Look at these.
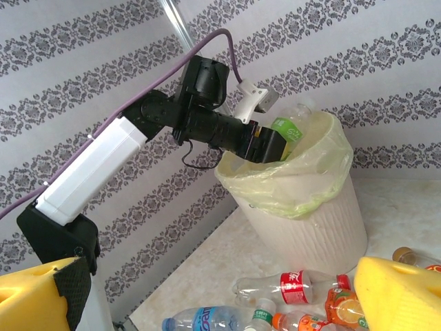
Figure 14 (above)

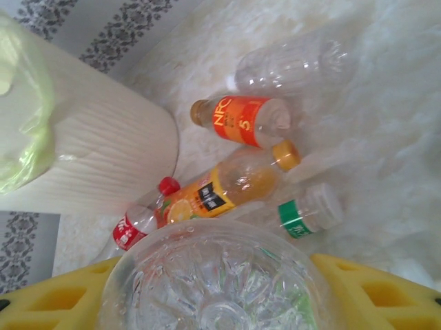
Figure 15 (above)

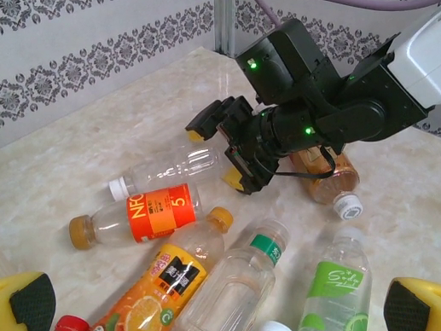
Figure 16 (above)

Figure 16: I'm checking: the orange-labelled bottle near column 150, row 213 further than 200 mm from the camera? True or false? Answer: True.
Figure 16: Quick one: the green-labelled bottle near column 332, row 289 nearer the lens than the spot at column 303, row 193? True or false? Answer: True.
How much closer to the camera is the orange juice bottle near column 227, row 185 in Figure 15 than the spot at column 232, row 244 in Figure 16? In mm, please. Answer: 123 mm.
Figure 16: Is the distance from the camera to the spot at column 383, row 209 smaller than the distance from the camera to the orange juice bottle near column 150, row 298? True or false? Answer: False.
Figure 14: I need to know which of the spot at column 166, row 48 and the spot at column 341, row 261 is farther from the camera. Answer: The spot at column 166, row 48.
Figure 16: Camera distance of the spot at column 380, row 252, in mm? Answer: 409 mm.
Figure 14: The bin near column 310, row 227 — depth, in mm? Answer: 498 mm.
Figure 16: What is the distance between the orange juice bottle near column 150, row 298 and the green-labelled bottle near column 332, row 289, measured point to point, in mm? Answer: 172 mm.
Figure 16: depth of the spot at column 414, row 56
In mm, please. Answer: 240 mm.
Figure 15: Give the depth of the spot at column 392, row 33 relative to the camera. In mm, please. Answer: 275 mm.
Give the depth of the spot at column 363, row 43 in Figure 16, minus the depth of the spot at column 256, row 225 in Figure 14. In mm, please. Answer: 92 mm.
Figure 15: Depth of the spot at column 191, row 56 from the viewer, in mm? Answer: 511 mm.
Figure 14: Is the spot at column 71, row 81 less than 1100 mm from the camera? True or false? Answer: True.
